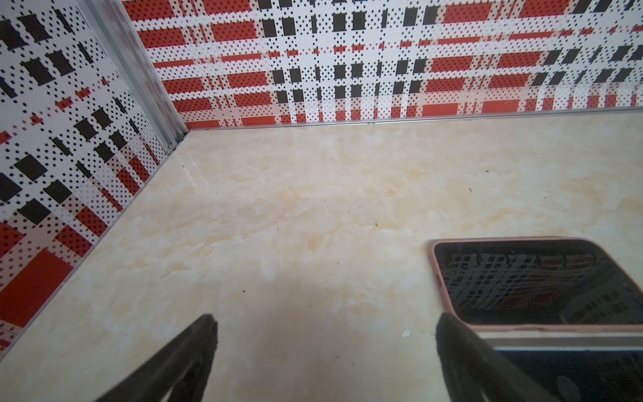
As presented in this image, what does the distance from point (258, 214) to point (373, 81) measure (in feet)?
1.021

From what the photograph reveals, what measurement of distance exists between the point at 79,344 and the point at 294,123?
0.401 metres

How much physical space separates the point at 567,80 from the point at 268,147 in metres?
0.548

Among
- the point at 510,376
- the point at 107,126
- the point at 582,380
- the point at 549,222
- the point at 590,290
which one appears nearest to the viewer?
the point at 510,376

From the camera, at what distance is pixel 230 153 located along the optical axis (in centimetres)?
36.4

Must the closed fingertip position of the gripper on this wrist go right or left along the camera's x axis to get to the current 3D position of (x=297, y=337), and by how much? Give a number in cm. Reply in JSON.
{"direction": "left", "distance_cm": 2.2}

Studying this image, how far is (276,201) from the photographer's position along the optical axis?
283 millimetres

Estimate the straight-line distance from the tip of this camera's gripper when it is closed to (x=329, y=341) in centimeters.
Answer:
9.7

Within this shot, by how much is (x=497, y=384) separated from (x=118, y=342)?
25.6cm

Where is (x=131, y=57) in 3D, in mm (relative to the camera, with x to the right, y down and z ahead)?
(-303, -206, 351)

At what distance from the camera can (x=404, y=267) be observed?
213 mm

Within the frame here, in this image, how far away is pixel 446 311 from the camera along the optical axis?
0.598ft

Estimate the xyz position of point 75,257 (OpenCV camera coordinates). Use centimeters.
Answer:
(-32.2, 7.1, 29.1)

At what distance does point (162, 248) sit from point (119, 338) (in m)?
0.083

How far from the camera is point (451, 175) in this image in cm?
29.6

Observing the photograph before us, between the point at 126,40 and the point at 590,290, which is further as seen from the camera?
the point at 126,40

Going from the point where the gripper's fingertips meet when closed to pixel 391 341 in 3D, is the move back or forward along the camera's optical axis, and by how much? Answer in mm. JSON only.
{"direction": "forward", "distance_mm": 79}

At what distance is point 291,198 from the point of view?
0.285 m

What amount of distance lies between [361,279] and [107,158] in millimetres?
397

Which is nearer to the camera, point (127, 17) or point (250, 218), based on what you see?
point (250, 218)

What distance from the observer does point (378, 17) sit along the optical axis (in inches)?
13.75

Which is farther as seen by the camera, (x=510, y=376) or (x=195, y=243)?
(x=195, y=243)

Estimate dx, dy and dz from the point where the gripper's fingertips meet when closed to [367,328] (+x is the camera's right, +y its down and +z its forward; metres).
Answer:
(0.034, 0.045, 0.086)

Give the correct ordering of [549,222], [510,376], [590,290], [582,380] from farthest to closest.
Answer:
[549,222]
[590,290]
[582,380]
[510,376]

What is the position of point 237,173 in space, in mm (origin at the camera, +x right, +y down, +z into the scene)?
(-129, -35, 328)

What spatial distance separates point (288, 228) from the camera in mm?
253

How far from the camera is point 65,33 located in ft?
0.940
